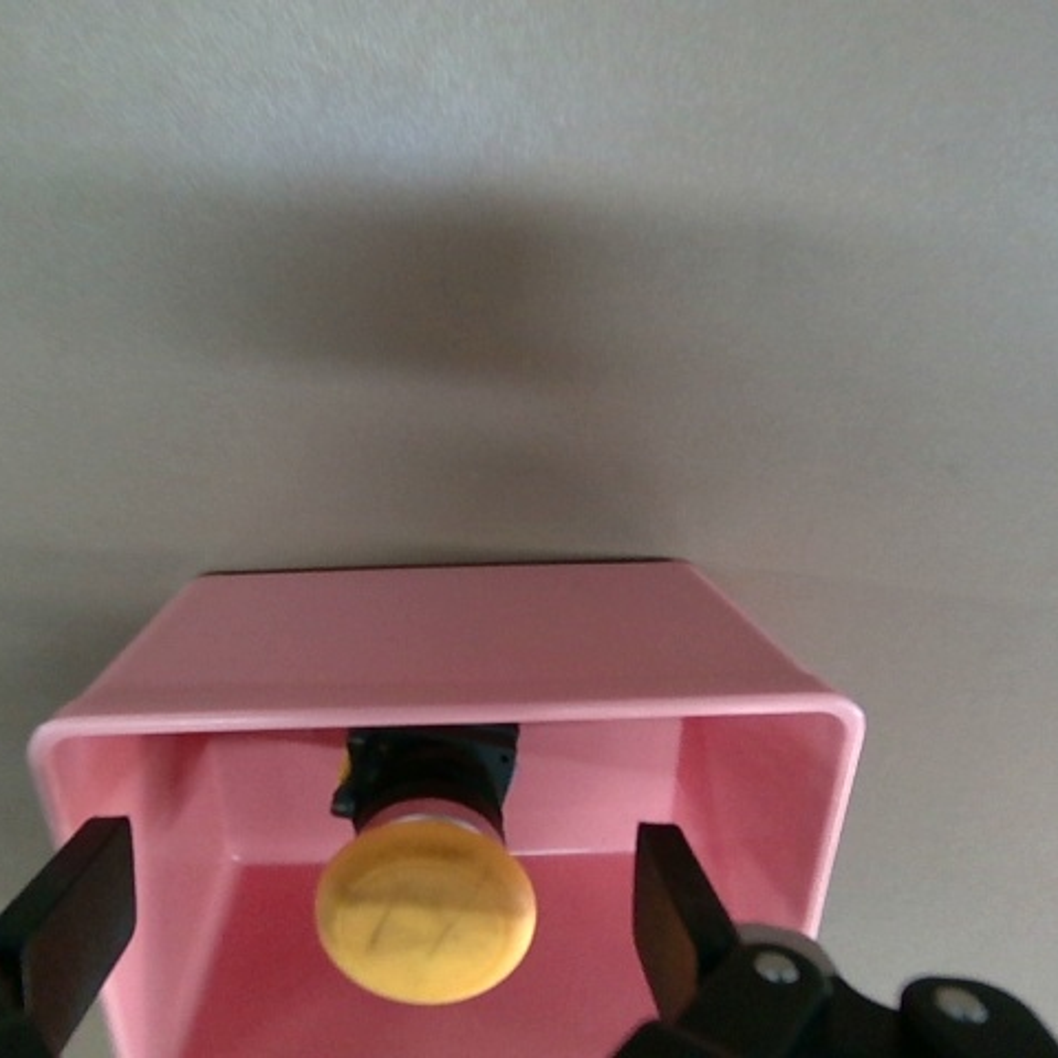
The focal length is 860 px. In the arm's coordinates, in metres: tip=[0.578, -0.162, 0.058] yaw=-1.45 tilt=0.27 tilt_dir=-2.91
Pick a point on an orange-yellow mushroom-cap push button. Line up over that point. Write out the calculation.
Orange-yellow mushroom-cap push button: pixel (424, 920)
Going straight down, the gripper lands at: (392, 842)
Error right in the picture ≈ 0.006 m
Error up in the picture ≈ 0.001 m
Picture right, in the arm's axes = (cos(yaw), sin(yaw)) = (cos(-1.45), sin(-1.45)) = (0.121, -0.993)
Picture up, in the arm's axes = (-sin(yaw), cos(yaw)) = (0.993, 0.121)
Move = error right × picture right + error up × picture up = 0.006 × (0.121, -0.993) + 0.001 × (0.993, 0.121) = (0.002, -0.006) m
Target = tip + move = (0.578, -0.162) + (0.002, -0.006) = (0.580, -0.168) m
Distance to move = √(0.002² + (-0.006)²) = 0.006 m
Lined up before moving (within 0.02 m)? 0.006 < 0.02, so yes
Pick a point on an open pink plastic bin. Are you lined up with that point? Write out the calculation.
Open pink plastic bin: pixel (444, 662)
Going straight down, the gripper lands at: (392, 842)
Error right in the picture ≈ 0.011 m
Error up in the picture ≈ 0.034 m
Picture right, in the arm's axes = (cos(yaw), sin(yaw)) = (cos(-1.45), sin(-1.45)) = (0.121, -0.993)
Picture up, in the arm's axes = (-sin(yaw), cos(yaw)) = (0.993, 0.121)
Move = error right × picture right + error up × picture up = 0.011 × (0.121, -0.993) + 0.034 × (0.993, 0.121) = (0.035, -0.007) m
Target = tip + move = (0.578, -0.162) + (0.035, -0.007) = (0.613, -0.169) m
Distance to move = √(0.035² + (-0.007)²) = 0.036 m
Lined up (within 0.02 m)? 0.036 ≥ 0.02, so no
